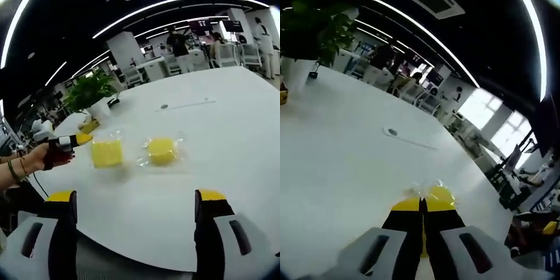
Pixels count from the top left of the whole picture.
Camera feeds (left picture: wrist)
Measured from the camera, the point at (158,187) is 288 millimetres away.
Measured from the camera, the table near (227,134) is 304 millimetres away.
Measured from the camera, the point at (137,122) is 584 millimetres away.
